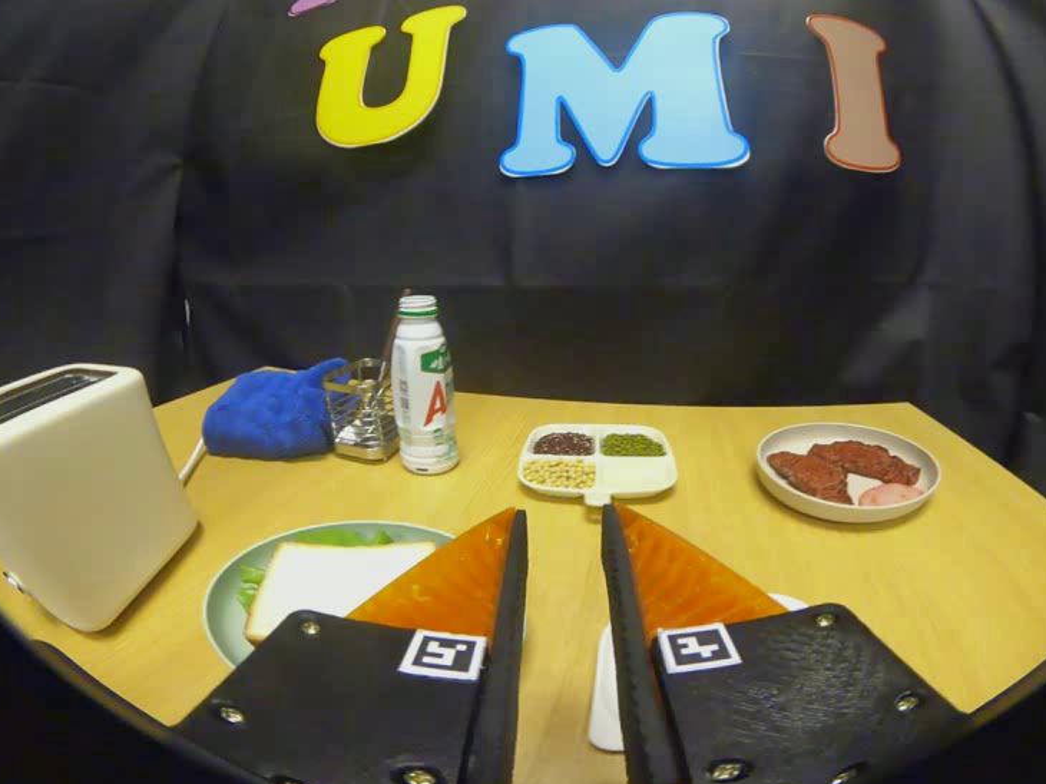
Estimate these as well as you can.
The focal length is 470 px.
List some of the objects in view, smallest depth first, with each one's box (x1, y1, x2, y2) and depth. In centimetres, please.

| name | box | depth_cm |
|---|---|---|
| red meat slice | [768, 451, 853, 505] | 40.1 |
| red meat slice | [810, 440, 920, 484] | 40.8 |
| white bottle | [391, 295, 459, 474] | 42.9 |
| blue cloth | [202, 358, 345, 460] | 43.2 |
| white divided dish | [517, 424, 678, 506] | 43.6 |
| metal wire rack | [322, 358, 397, 462] | 46.3 |
| white bowl | [757, 423, 940, 523] | 49.3 |
| blue letter M | [500, 13, 749, 176] | 57.3 |

